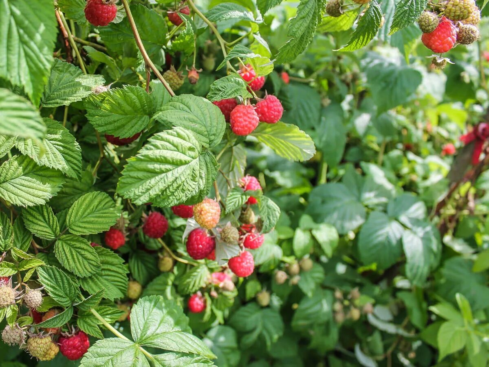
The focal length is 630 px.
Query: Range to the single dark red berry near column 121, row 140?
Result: 16.7in.
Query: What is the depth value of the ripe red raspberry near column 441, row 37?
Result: 15.3in.
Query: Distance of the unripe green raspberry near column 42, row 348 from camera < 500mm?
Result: Yes.
